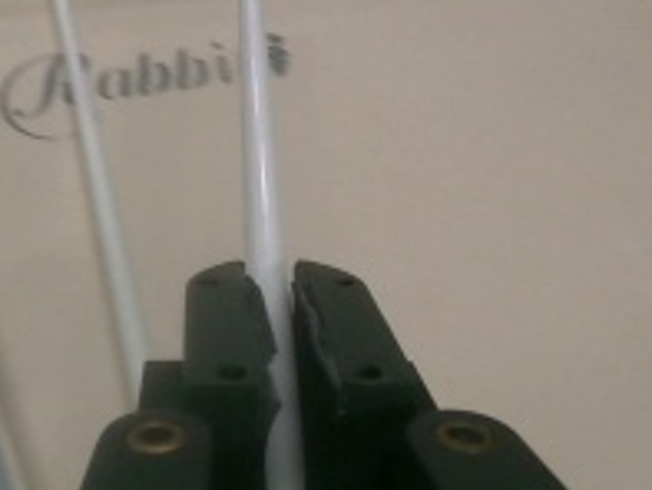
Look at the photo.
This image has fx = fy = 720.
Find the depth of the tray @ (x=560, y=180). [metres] 0.274 metres from the camera.
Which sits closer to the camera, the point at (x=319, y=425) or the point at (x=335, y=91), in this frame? Closer: the point at (x=319, y=425)
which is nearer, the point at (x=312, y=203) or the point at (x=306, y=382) The point at (x=306, y=382) is closest.
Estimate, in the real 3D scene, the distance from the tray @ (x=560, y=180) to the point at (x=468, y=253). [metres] Just about 0.059 metres.
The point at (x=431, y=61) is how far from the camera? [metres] 0.280 metres or so.
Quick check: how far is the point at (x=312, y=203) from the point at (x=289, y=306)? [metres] Roughly 0.118 metres.
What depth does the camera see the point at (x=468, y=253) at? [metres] I'd say 0.237 metres.
